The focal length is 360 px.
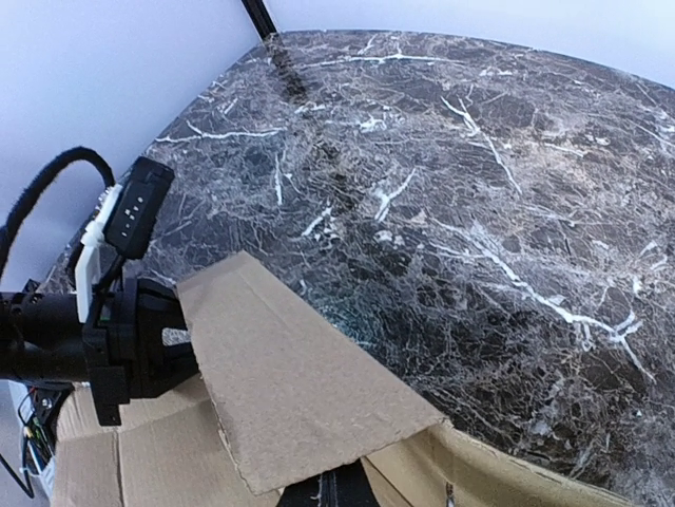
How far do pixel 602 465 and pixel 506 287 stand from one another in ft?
0.501

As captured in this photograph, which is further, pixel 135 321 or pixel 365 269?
pixel 365 269

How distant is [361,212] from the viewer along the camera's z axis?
0.338 metres

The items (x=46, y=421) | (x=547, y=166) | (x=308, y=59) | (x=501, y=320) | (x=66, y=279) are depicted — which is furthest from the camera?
(x=308, y=59)

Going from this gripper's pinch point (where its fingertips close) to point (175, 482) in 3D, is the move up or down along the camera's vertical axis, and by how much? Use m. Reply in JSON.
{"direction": "down", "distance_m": 0.075}

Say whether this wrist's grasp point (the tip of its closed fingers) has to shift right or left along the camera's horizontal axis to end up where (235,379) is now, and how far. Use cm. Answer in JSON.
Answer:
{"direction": "left", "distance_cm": 3.1}

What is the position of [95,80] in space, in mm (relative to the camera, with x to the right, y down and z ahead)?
(-404, -302, 489)

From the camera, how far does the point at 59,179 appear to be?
49.3 centimetres

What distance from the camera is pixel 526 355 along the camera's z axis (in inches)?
8.80

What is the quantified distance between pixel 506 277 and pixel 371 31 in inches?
19.45

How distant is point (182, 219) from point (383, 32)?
1.450 ft

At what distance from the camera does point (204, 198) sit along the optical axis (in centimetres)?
43.1

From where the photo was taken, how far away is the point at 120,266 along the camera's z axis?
18.4 cm

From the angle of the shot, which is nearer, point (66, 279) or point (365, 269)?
point (365, 269)

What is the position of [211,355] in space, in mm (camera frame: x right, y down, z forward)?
(-45, 39, 131)

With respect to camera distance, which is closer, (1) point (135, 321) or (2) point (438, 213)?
(1) point (135, 321)

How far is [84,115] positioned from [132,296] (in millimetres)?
513

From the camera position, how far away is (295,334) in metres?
0.134

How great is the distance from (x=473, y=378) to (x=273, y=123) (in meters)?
0.399

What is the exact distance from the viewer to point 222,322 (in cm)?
15.4

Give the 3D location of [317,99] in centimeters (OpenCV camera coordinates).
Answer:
(-1.3, -21.2, 46.6)

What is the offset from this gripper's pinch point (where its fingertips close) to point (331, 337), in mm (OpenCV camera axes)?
(1, -22, 34)

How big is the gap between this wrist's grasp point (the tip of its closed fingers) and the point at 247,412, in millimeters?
25

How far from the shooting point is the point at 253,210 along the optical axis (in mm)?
387

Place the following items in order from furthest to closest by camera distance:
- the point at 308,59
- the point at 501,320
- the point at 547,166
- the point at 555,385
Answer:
the point at 308,59 > the point at 547,166 > the point at 501,320 > the point at 555,385

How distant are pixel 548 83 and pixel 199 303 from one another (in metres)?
0.443

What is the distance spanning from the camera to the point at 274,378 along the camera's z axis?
0.111 m
